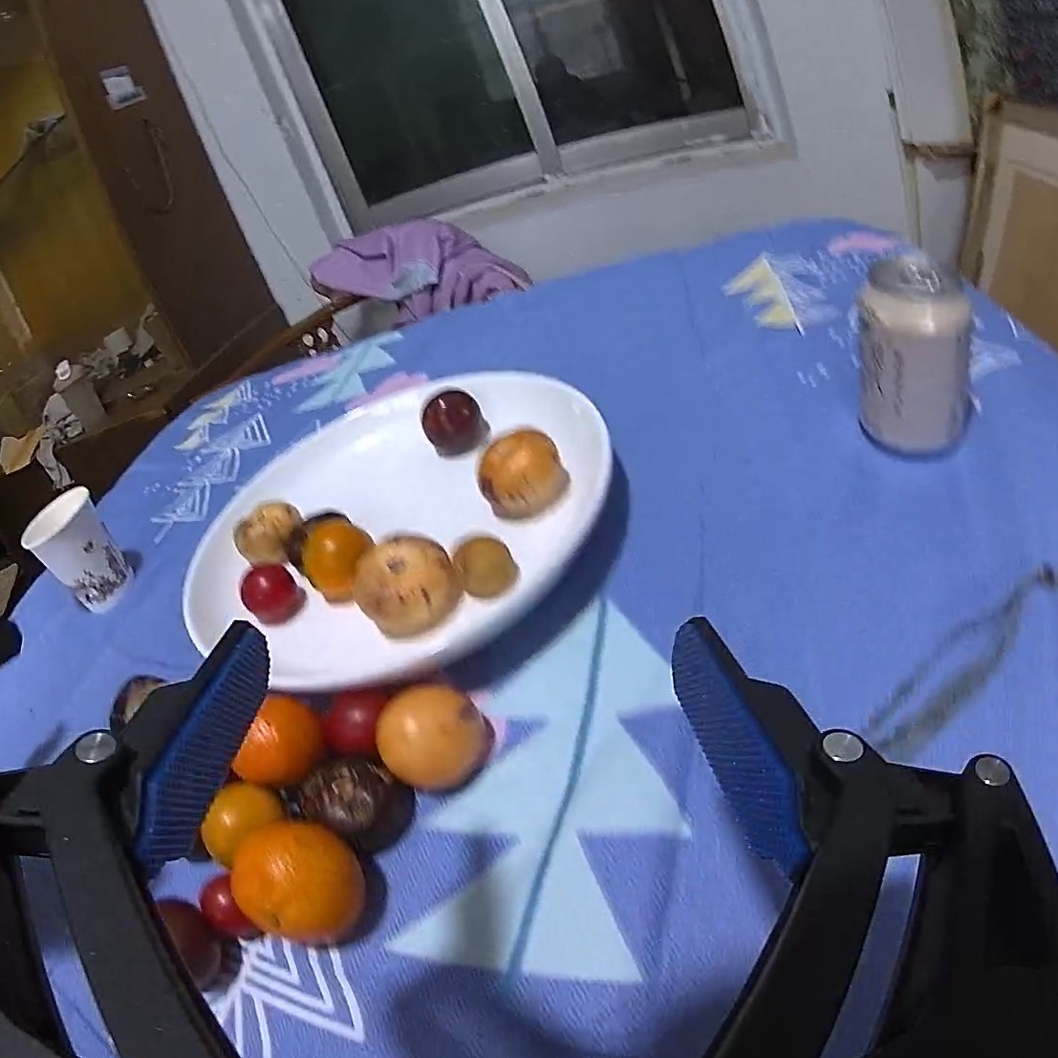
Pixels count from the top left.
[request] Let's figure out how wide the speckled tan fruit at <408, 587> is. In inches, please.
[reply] approx. 1.8 in
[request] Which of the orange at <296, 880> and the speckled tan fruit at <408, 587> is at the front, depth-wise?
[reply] the orange
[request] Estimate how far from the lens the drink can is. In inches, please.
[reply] approx. 8.1 in
